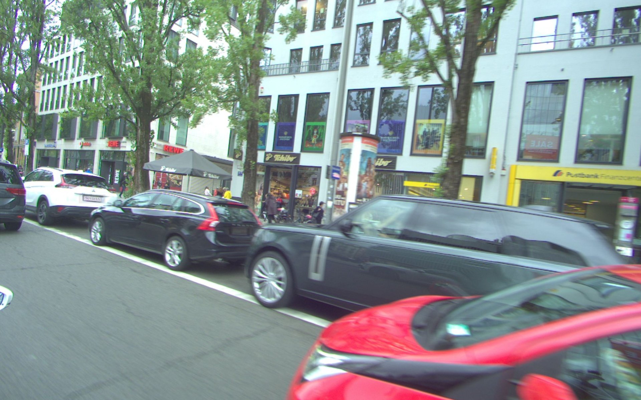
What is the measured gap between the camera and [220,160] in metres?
34.2

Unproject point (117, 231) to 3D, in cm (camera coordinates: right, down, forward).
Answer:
(-449, 48, 723)

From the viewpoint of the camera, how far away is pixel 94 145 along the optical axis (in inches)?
1390

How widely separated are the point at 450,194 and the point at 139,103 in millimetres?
15310

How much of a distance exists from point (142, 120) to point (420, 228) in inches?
664

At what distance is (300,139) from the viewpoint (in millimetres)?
20425

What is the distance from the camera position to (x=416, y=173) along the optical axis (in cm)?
1695

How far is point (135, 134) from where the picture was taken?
17106 mm

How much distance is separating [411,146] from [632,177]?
29.1ft

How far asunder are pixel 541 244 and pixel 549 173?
13358 millimetres

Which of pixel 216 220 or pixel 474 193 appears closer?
pixel 216 220

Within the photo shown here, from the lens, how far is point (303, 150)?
2038cm

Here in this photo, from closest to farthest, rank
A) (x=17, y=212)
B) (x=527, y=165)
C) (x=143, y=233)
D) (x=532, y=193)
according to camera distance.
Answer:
(x=143, y=233) → (x=17, y=212) → (x=527, y=165) → (x=532, y=193)

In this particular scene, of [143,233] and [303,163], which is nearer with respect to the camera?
[143,233]

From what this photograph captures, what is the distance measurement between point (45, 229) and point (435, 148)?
1566 centimetres

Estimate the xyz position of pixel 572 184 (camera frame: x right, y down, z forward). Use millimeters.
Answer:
(10544, -983, 13854)

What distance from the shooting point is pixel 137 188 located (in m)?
16.8

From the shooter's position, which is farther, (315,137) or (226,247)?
(315,137)

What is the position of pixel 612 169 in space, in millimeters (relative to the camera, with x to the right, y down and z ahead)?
(11887, -1573, 13489)

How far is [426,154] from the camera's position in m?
16.7

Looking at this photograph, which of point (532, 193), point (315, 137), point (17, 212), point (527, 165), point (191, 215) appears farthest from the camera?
point (315, 137)

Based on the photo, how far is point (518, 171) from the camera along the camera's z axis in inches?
587

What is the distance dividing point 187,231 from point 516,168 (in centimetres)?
1458
